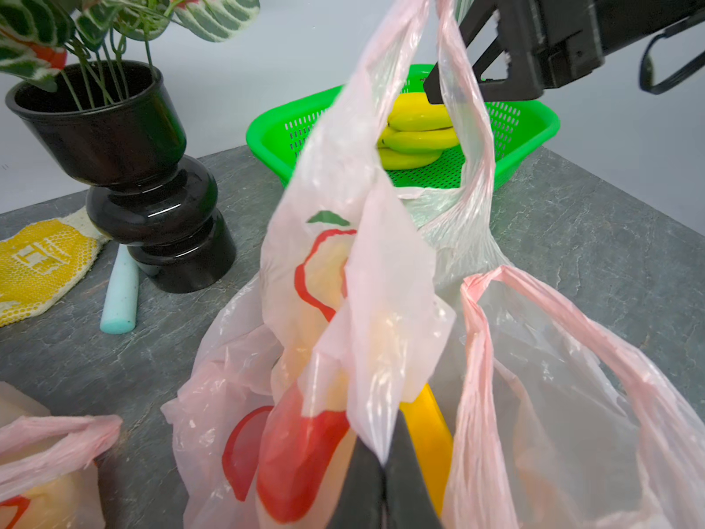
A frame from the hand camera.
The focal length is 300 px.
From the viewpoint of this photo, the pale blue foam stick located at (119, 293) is 306 millimetres away.
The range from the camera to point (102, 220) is 264 millimetres.
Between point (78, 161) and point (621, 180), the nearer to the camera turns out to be point (78, 161).
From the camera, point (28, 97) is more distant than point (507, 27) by 73 millimetres.
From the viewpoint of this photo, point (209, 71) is 475 millimetres away.
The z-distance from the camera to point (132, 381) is 278 millimetres.
